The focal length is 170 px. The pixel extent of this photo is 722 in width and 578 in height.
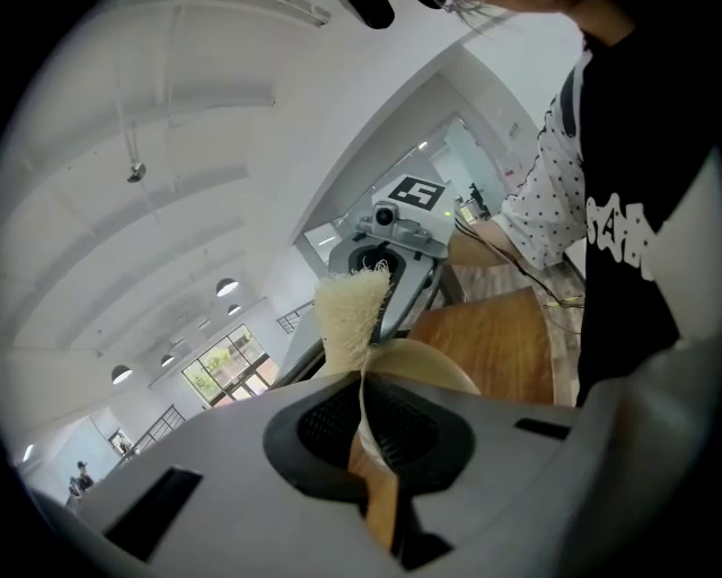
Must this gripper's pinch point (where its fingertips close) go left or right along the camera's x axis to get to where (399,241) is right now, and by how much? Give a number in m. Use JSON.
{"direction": "right", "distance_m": 0.033}

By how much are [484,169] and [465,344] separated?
3557 mm

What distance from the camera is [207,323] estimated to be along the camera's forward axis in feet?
16.894

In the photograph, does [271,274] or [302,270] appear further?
[271,274]

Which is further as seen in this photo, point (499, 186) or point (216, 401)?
point (216, 401)

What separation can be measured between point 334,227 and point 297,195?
2361 millimetres

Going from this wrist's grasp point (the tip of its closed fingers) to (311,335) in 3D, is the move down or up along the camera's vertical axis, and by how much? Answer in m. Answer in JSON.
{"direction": "down", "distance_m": 0.550}

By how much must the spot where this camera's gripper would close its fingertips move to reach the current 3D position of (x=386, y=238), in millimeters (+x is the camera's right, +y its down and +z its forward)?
(20, -109, 71)

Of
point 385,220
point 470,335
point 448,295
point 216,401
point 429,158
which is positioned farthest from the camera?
point 216,401

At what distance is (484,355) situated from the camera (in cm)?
48.5

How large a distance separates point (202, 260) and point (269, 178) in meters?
3.164

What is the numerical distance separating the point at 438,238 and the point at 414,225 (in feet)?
0.094

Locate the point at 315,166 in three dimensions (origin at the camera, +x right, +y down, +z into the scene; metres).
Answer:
(-0.557, -1.520, 1.809)

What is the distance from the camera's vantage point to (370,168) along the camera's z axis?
2860 mm

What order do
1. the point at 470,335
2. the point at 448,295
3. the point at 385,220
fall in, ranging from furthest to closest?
the point at 448,295 → the point at 470,335 → the point at 385,220

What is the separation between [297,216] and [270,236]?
132.1 centimetres

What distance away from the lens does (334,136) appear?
1437 millimetres

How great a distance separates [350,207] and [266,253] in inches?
100.06

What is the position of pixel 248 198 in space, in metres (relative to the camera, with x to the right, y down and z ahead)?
(-2.429, -1.993, 3.076)

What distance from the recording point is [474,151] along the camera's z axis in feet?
7.420

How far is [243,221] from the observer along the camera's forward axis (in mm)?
3762

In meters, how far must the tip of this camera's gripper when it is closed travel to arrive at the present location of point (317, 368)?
0.579

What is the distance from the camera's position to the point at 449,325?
0.740 m

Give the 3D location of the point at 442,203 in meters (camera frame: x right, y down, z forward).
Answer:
(0.086, -0.090, 0.158)

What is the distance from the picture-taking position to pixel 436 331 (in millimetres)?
767

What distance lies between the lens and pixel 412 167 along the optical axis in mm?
2969

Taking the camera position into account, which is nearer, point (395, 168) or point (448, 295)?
point (448, 295)
